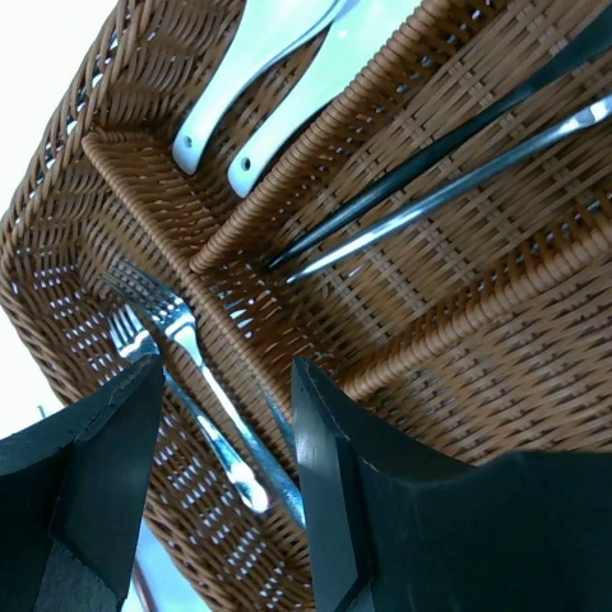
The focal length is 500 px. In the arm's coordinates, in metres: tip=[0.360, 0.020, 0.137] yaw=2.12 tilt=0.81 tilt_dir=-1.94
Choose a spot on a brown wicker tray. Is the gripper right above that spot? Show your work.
Brown wicker tray: pixel (483, 375)
Spot straight below the gripper: (361, 291)
Error right in the image: about 0.057 m
Error up in the image: about -0.031 m
Image right, in the arm's axes = (cos(yaw), sin(yaw)) = (cos(2.12), sin(2.12)) = (-0.522, 0.853)
Image up, in the arm's axes = (-sin(yaw), cos(yaw)) = (-0.853, -0.522)
Move = error right * image right + error up * image up = 0.057 * (-0.522, 0.853) + (-0.031) * (-0.853, -0.522) = (-0.003, 0.065) m
Goal = tip + move = (0.360, 0.020) + (-0.003, 0.065) = (0.357, 0.085) m
Length of the move = sqrt((-0.003)^2 + 0.065^2) = 0.065 m
Lined up (within 0.02 m)? 0.065 >= 0.02, so no
